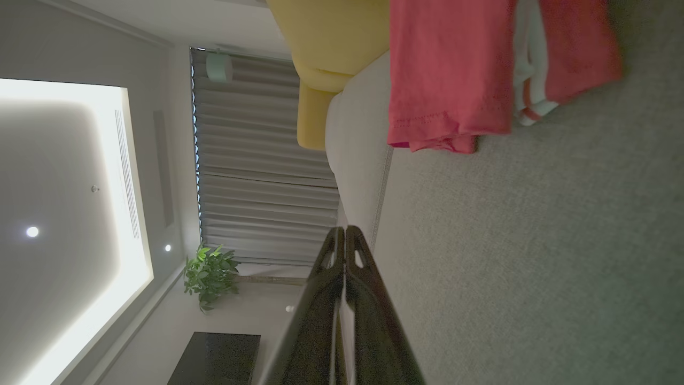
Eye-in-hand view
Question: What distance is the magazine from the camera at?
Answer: I can't tell, because I don't see any magazine.

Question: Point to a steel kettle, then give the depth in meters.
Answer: There isn't a steel kettle in this view.

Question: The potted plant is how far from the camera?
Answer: It's about 3.29 m away.

